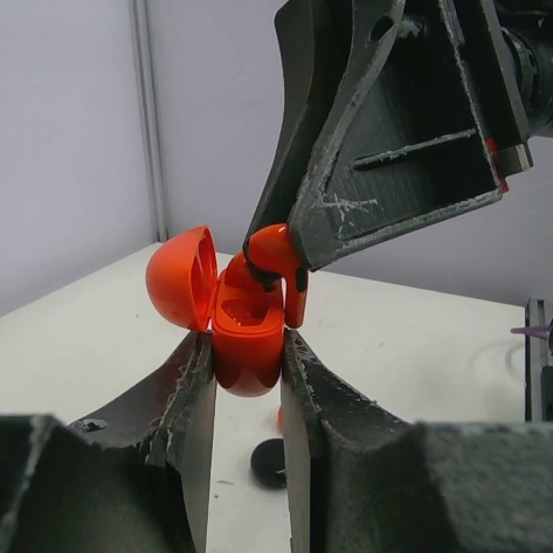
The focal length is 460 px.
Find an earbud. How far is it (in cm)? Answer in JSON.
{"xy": [275, 249], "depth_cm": 12.2}
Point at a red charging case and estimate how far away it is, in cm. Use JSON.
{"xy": [248, 345], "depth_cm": 12.1}
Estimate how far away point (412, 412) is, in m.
0.481
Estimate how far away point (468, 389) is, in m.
0.512
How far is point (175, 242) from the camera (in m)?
0.139
